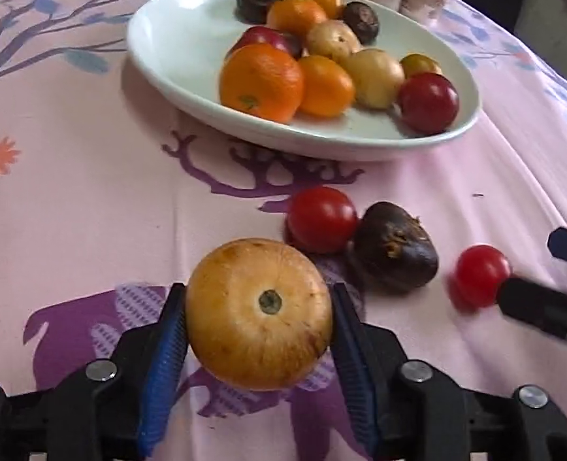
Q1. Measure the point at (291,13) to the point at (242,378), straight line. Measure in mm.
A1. 264 mm.

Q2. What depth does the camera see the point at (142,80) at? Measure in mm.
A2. 247 mm.

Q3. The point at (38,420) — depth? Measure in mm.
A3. 63 mm.

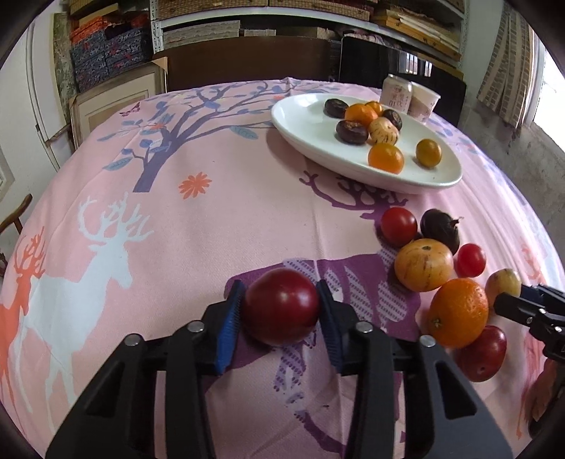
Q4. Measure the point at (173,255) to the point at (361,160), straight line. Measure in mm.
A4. 210 mm.

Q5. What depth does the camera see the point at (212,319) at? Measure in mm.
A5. 84 mm.

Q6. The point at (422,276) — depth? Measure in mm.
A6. 109 mm.

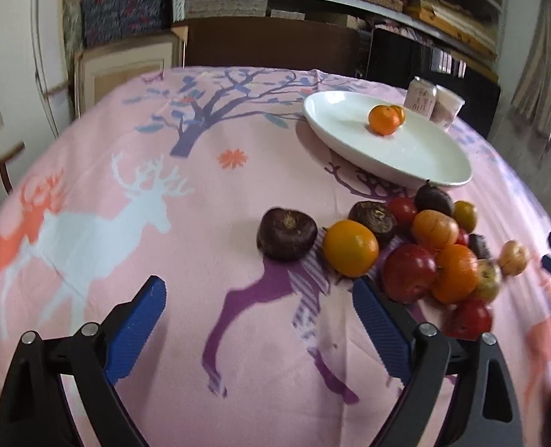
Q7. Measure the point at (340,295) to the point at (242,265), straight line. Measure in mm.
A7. 71 mm.

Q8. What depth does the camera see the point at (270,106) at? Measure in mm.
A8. 357 mm.

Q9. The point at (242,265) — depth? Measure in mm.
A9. 169 mm.

